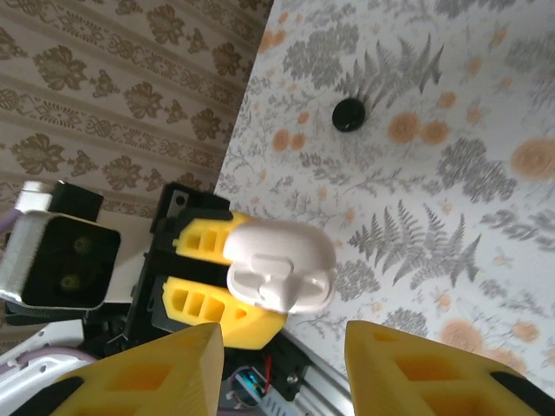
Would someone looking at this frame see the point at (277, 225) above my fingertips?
Yes.
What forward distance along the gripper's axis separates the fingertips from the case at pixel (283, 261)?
Measured along the approach axis, the fingertips are short of the case at pixel (283, 261) by 0.036 m.
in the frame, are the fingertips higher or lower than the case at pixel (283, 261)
In the frame, the fingertips appear lower than the case at pixel (283, 261).
